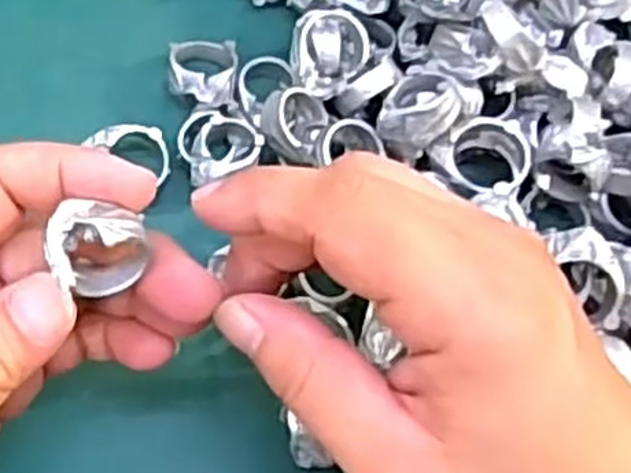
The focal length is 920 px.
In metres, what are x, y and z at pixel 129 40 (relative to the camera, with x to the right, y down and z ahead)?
(-0.072, -0.076, 0.345)

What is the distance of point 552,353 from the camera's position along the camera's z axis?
209mm

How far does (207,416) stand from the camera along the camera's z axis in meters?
0.301

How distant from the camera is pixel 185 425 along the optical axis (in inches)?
11.75

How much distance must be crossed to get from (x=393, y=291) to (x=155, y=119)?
6.32 inches

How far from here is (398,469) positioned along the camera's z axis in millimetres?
219

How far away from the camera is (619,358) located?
29.9 cm

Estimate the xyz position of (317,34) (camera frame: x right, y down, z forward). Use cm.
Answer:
(0.0, -7.4, 33.7)

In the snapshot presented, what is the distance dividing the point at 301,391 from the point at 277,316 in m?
0.018

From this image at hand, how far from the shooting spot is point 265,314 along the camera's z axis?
0.231 m

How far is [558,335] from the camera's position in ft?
0.691

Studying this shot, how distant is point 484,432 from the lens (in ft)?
0.695

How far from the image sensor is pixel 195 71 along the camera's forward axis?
1.108 ft

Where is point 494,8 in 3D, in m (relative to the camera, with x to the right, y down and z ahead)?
(0.058, -0.078, 0.324)
